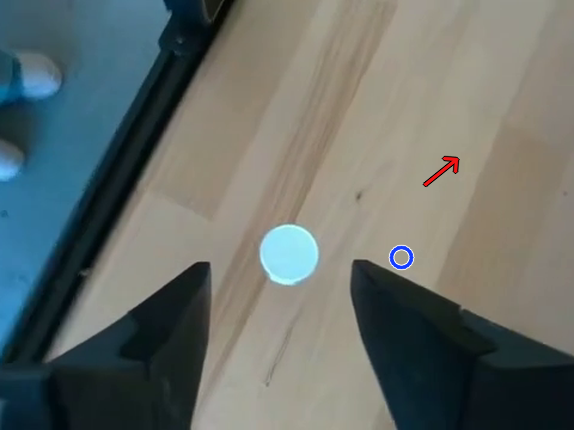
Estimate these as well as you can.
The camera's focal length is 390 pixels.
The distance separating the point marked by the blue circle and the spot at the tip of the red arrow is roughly seven centimetres.
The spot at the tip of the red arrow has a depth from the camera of twenty-five centimetres.
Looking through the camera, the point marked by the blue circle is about twenty-four centimetres away.
